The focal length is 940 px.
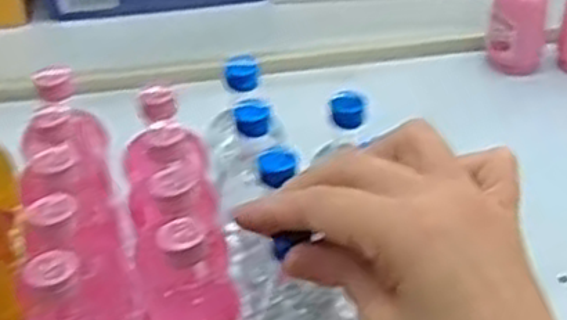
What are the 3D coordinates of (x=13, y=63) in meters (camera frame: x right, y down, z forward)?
(-0.185, -0.067, 0.676)

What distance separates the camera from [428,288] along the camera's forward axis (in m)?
0.315

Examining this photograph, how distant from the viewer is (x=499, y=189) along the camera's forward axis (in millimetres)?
367

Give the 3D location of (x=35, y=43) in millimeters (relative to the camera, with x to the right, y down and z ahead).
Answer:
(-171, -81, 680)

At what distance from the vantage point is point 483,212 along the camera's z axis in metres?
0.330

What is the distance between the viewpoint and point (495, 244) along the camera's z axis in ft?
1.071

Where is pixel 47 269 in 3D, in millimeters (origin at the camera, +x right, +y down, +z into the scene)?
(-89, 42, 372)

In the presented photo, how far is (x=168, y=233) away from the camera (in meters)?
0.384

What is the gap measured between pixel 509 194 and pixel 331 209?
0.252 ft

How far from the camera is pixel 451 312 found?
31.3 cm

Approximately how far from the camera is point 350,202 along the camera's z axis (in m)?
0.338

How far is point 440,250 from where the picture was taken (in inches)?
12.48

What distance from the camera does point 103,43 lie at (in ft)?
2.291
